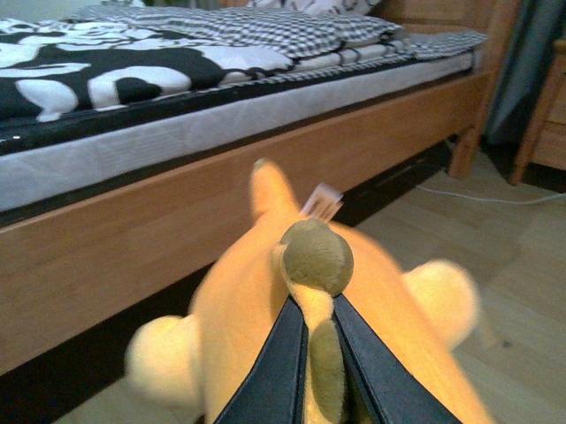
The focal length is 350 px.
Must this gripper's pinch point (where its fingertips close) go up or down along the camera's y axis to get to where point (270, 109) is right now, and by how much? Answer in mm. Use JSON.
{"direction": "up", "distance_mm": 193}

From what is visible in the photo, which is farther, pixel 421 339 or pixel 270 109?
pixel 270 109

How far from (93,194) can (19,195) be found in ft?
0.227

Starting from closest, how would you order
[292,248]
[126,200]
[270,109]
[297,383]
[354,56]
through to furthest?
[297,383]
[292,248]
[126,200]
[270,109]
[354,56]

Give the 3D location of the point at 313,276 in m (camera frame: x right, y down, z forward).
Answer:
(0.008, 0.016, 0.092)

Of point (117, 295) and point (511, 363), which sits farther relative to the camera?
point (511, 363)

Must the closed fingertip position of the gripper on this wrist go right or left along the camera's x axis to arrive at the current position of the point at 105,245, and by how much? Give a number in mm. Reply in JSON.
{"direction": "left", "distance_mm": 218}

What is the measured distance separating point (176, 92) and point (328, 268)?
0.439 meters

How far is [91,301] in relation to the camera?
0.432 meters

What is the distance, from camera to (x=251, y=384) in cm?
6.4

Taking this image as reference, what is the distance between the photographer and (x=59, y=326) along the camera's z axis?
16.28 inches

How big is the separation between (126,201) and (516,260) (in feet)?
3.667

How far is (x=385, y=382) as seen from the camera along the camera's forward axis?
0.064m

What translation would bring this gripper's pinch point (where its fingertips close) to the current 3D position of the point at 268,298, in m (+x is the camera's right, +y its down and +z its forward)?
(-0.012, 0.002, 0.005)

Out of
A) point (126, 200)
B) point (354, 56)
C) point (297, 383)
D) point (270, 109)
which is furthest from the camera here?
point (354, 56)

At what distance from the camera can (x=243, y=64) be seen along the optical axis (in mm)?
562

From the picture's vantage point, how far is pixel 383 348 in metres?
0.073

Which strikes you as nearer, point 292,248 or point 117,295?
point 292,248

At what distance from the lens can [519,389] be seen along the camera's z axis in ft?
2.132

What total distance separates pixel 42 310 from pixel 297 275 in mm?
416

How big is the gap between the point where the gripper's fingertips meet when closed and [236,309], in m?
0.030

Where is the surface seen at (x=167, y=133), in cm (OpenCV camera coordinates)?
(-14.5, -10.3, 44.0)

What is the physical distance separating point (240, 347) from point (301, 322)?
0.036 m

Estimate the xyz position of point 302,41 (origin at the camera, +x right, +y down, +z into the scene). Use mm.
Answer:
(40, -352, 710)

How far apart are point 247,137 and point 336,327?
1.614ft

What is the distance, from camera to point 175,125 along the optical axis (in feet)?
1.461

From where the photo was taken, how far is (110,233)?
41.3cm
